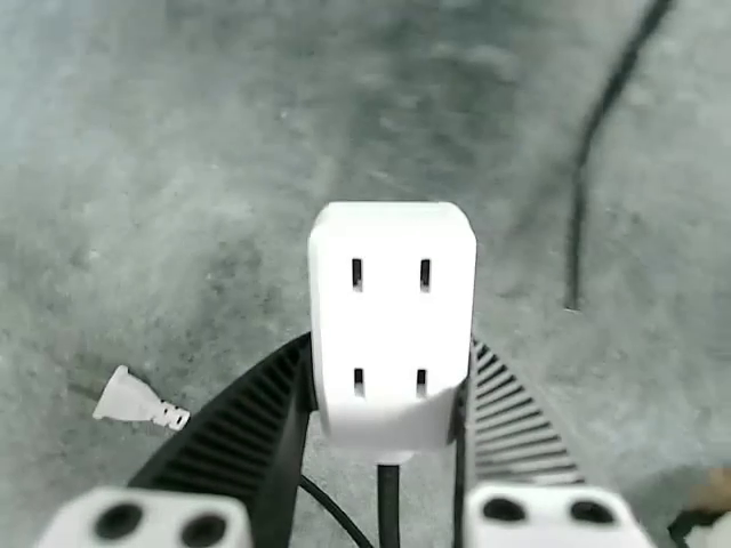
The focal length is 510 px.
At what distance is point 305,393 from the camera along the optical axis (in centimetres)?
11.6

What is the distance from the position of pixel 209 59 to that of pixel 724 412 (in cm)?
25.5

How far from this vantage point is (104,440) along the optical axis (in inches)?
10.08

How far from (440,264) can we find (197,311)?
5.99 inches

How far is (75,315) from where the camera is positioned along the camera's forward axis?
0.745 ft

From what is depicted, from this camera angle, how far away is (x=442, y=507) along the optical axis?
25.8 cm

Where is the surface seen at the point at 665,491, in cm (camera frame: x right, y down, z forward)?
(14.3, 10.4, 24.6)

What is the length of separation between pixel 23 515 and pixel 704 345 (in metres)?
0.353

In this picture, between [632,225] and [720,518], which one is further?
[720,518]

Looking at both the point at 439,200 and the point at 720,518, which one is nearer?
the point at 439,200

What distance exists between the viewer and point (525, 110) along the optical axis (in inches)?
7.01

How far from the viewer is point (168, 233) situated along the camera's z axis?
0.208 meters

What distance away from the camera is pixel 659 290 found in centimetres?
20.4

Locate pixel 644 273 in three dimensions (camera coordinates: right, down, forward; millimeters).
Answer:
(109, 0, 202)

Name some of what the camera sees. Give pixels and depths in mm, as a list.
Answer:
- loose white plug (137,403): 244 mm
- white outlet block (392,324): 103 mm

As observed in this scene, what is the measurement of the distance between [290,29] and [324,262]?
0.110 metres

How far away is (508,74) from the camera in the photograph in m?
0.173

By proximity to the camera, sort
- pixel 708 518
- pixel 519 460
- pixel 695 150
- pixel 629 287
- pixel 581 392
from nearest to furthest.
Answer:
pixel 519 460, pixel 695 150, pixel 629 287, pixel 581 392, pixel 708 518
